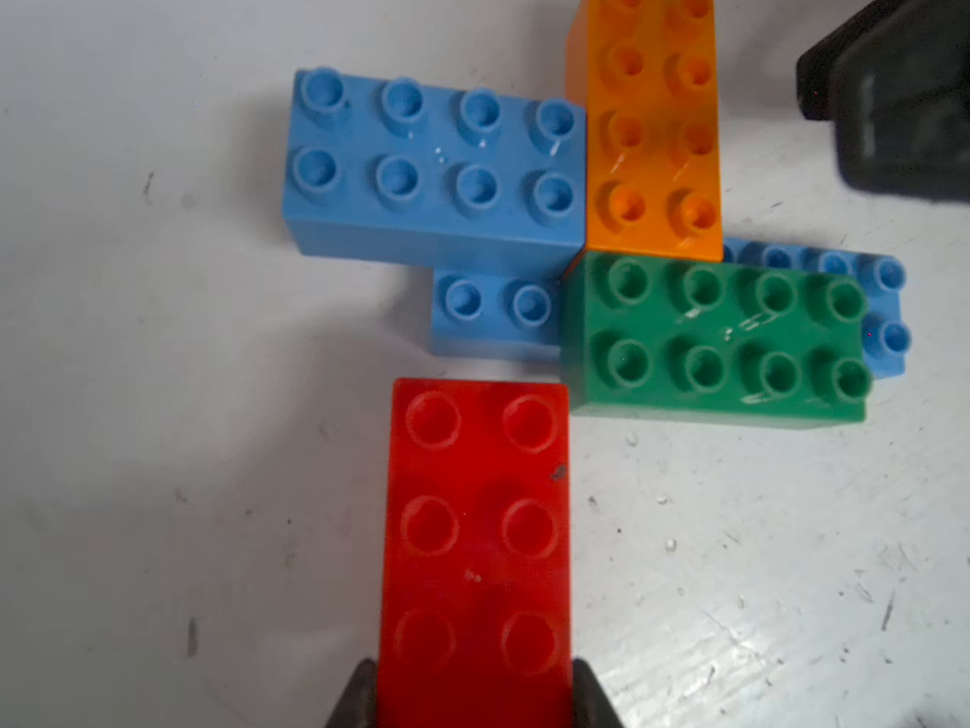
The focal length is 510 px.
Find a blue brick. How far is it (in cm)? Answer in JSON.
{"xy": [430, 163], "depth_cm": 10.7}
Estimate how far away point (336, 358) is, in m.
0.136
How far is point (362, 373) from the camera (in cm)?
13.7
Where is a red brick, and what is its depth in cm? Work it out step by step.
Position in the image: (478, 548)
Edge pixels: (381, 590), (570, 595)
Size in the image = sqrt((570 - 381)^2 + (595 - 590)^2) = 189 px
Real size ≈ 3.1 cm
Distance = focal length * real size / size in the image = 510 * 3.1 / 189 = 8.4 cm
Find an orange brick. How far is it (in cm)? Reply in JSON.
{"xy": [651, 118], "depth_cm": 11.3}
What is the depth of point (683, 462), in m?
0.143
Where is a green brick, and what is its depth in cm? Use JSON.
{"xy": [721, 336], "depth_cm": 10.8}
